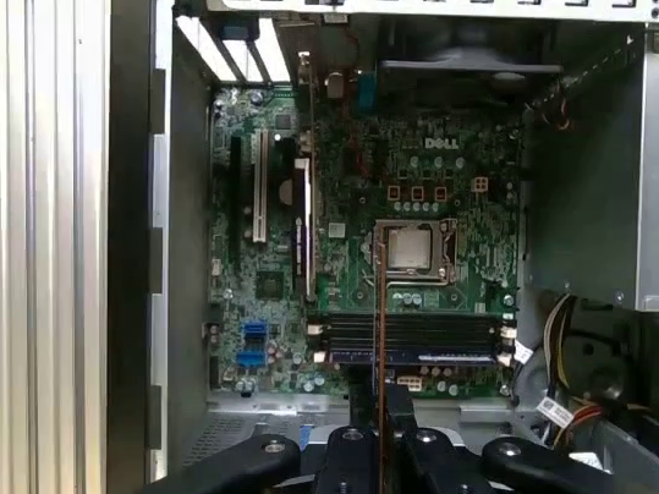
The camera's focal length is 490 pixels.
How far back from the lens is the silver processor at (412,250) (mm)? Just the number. 378
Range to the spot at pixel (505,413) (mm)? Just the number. 387
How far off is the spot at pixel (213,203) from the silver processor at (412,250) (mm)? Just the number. 162
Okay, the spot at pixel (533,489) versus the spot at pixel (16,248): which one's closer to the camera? spot at pixel (533,489)
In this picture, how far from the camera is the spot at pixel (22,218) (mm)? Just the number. 402
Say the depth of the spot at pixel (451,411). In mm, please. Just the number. 397
